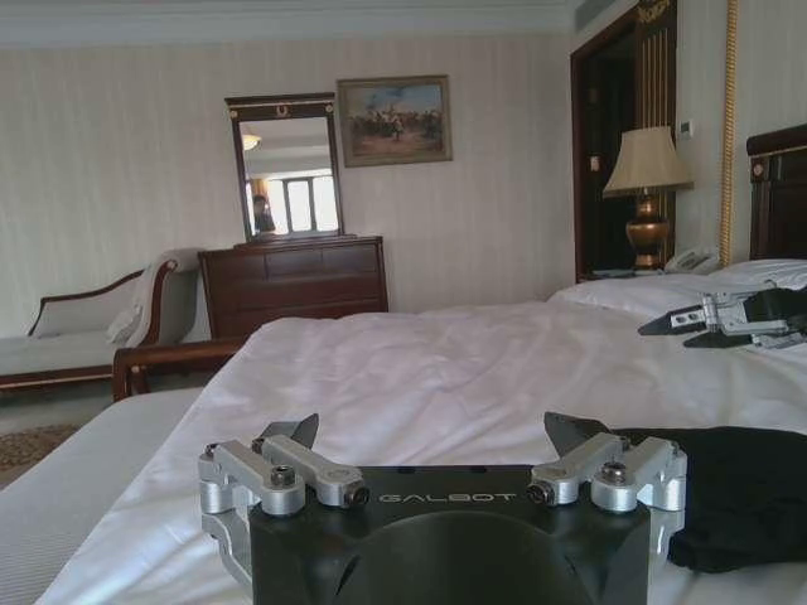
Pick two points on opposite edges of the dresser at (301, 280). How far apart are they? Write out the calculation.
Physical span ≈ 114.7 cm
Edges: (205, 296), (383, 267)
Span in pixels = √((383 - 205)² + (296 - 267)²) = 180 px
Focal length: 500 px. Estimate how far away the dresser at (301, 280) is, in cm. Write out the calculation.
Distance from the camera = focal length · physical span / span in pixels = 500 · 114.7 / 180 = 318.6 cm
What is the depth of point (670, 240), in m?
2.772
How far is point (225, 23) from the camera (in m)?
3.341
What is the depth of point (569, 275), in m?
4.001
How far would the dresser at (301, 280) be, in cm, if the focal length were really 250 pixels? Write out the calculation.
Distance from the camera = focal length · physical span / span in pixels = 250 · 114.7 / 180 = 159.3 cm
